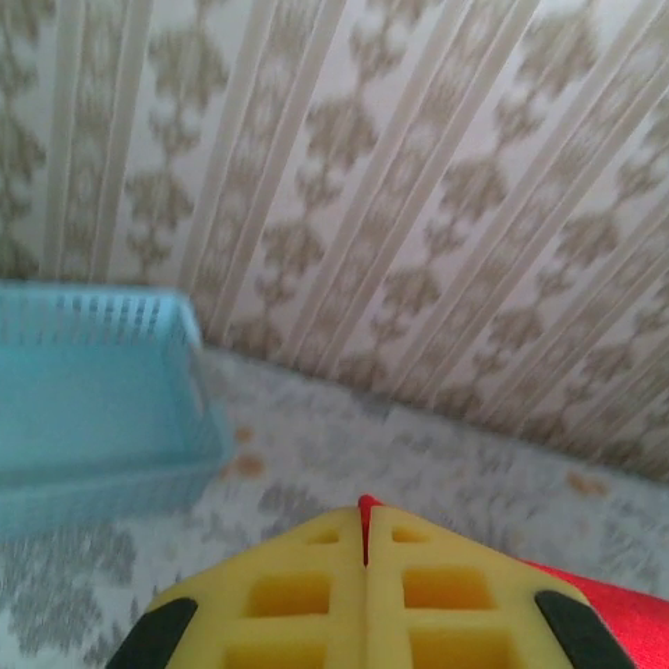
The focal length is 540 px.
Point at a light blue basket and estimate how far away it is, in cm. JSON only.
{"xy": [60, 407], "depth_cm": 50.9}
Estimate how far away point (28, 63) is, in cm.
45.7
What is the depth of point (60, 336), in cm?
53.4
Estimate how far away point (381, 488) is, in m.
0.601
